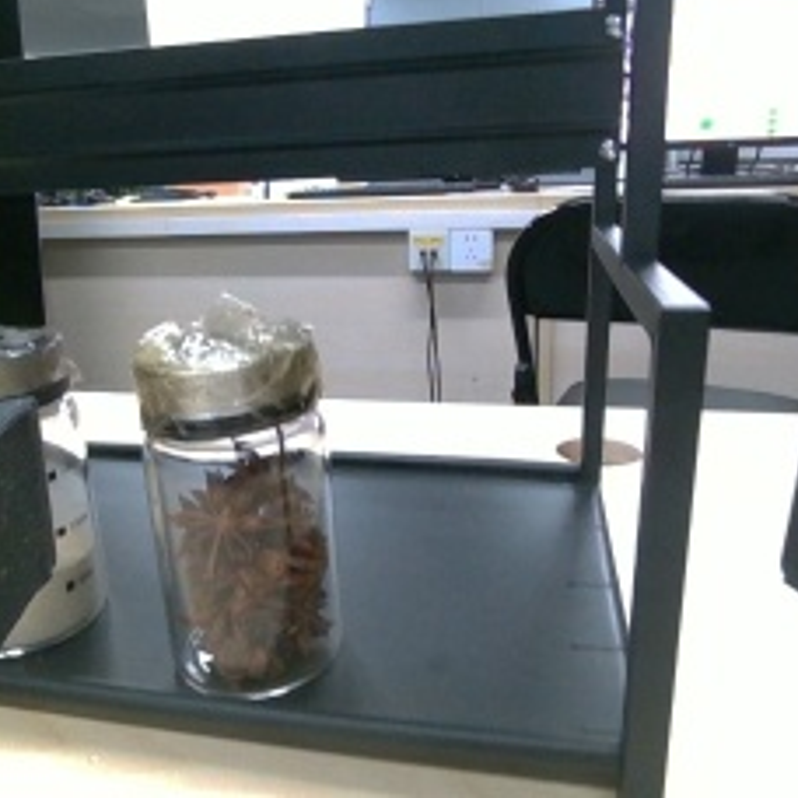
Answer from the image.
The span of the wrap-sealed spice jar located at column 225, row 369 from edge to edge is 5.4 centimetres.
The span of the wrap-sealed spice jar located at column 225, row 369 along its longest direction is 12.6 centimetres.
